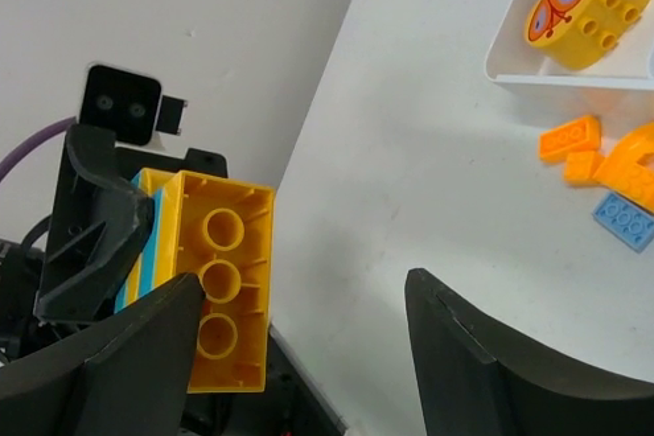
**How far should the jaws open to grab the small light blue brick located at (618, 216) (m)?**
0.017

